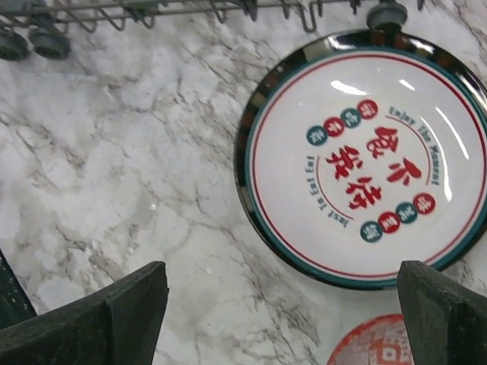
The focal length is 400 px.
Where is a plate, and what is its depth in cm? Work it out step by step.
Pixel: (370, 155)
Edges: (369, 31), (369, 288)
Span in the image = 288 − 31 = 257 px
Physical span ≈ 21.6 cm
Depth = focal length × physical span / span in the image = 400 × 21.6 / 257 = 33.6 cm
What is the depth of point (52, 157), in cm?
39.6
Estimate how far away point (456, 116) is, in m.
0.328
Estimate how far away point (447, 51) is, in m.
0.368
